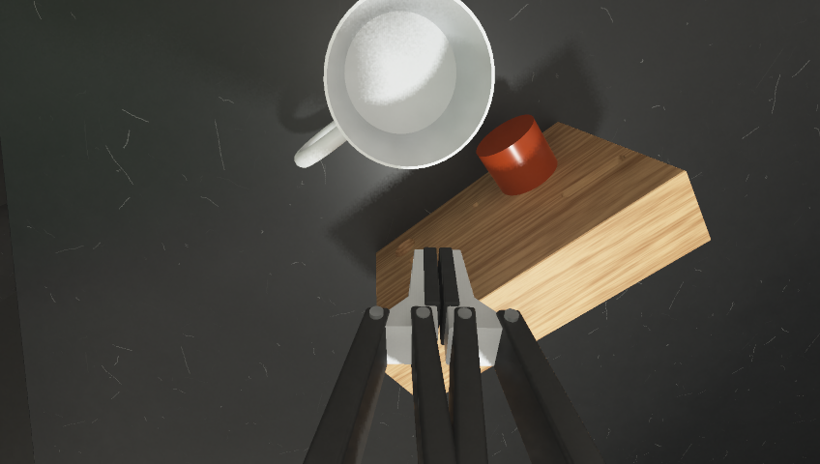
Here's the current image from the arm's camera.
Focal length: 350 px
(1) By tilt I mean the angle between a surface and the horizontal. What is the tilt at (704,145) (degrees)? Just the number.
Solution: 0
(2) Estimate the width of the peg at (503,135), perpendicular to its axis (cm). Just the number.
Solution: 4.2
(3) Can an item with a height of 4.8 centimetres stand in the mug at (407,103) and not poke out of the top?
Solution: Yep.
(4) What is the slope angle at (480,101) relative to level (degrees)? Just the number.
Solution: 89
